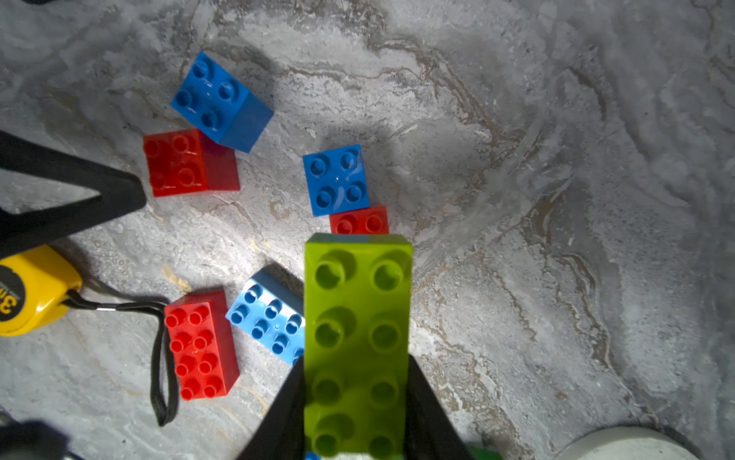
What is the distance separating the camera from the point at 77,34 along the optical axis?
0.171 meters

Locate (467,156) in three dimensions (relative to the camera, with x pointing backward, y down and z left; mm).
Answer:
(-172, -43, -75)

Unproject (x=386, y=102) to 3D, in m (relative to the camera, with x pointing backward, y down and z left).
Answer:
(-0.169, -0.075, -0.020)

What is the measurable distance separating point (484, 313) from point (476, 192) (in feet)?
0.264

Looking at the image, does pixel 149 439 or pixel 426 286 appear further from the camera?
pixel 149 439

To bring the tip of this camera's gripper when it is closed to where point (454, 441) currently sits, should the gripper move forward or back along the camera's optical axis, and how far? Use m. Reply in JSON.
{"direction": "back", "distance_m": 0.036}

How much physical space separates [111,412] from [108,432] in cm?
1.7

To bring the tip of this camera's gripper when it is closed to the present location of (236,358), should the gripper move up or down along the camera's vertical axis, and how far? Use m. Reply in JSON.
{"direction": "down", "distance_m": 0.043}

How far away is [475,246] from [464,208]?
0.085ft

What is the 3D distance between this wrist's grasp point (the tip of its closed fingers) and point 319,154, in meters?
0.098

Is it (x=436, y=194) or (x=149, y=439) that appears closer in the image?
(x=436, y=194)

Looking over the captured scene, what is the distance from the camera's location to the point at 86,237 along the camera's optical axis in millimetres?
187

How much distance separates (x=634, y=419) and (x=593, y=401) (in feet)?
0.106

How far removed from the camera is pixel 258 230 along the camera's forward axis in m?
0.182

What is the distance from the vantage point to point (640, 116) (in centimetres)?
16.6

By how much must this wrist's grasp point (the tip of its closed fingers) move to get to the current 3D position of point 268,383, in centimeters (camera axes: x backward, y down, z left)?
(-10.0, 6.2, 6.7)

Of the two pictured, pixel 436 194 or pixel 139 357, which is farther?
pixel 139 357

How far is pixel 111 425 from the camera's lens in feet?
0.668

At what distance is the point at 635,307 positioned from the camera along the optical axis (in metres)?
0.180

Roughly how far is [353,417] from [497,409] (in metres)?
0.174

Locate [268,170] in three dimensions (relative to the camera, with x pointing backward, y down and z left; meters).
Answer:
(-0.177, -0.035, 0.060)

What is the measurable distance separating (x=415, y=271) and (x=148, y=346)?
0.207 metres

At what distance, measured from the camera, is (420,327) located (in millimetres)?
186

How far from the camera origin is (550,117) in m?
0.167

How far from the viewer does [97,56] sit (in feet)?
0.564
